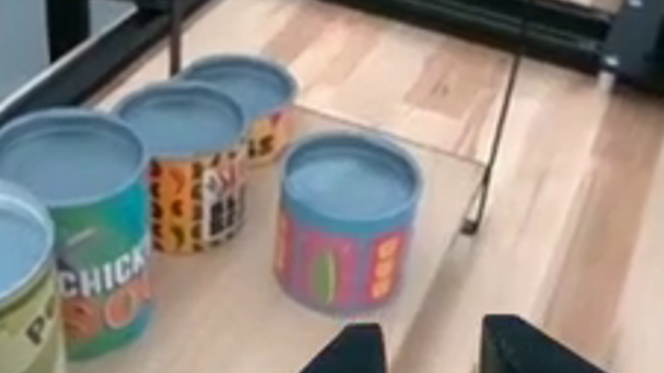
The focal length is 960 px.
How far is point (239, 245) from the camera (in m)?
0.468
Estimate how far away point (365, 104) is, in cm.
65.7
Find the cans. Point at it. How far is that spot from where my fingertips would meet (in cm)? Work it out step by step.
Where the fingertips would meet: at (429, 361), depth ≈ 11.0 cm
Cans: at (83, 230), depth ≈ 36.1 cm
Ahead = object depth - fingertip depth = 36.1 - 11.0 = 25.1 cm
Right of the fingertips ≈ -10.8 cm
Down from the fingertips ≈ -0.5 cm
Total distance = √(ahead² + right² + down²) = √(25.1² + (-10.8)² + (-0.5)²) = 27.3 cm
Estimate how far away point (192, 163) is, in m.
0.428
